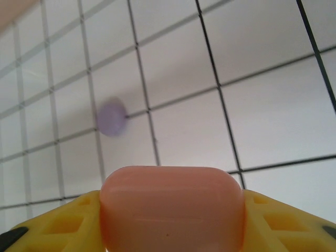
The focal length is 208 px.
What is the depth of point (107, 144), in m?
0.316
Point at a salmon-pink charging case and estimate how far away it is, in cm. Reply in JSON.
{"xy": [172, 201], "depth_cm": 7.7}
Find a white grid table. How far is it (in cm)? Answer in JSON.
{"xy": [252, 78], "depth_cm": 22.8}
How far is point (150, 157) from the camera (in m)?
0.281
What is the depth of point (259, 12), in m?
0.230
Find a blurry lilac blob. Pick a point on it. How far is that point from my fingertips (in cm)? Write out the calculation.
Where the fingertips would meet: pixel (172, 204), depth ≈ 9.3 cm
Blurry lilac blob: pixel (111, 118), depth ≈ 29.0 cm
Forward = object depth - fingertip depth = 29.0 - 9.3 = 19.7 cm
Right of the fingertips ≈ -8.1 cm
Down from the fingertips ≈ -4.8 cm
Total distance = √(forward² + right² + down²) = √(19.7² + (-8.1)² + (-4.8)²) = 21.8 cm
